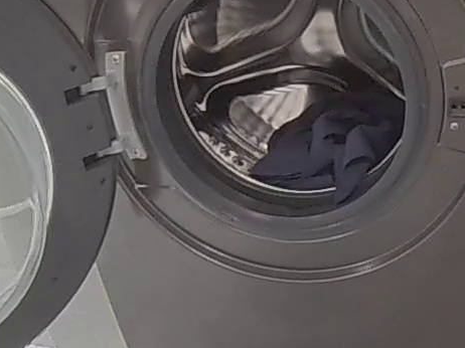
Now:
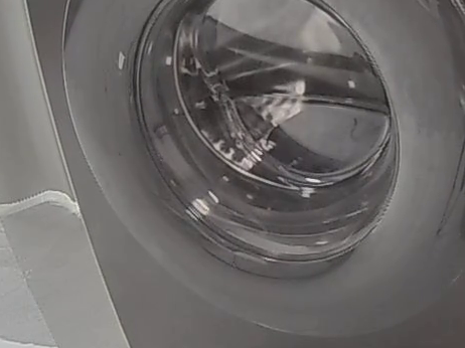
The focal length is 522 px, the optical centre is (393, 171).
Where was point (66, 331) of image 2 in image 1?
[66, 334]
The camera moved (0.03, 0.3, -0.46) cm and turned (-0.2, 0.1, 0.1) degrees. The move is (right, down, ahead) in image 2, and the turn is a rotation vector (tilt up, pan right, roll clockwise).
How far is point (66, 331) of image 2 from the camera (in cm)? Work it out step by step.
Match in image 1: (66, 334)
Lens distortion: too large to triangulate
Estimated depth ≈ 85.7 cm
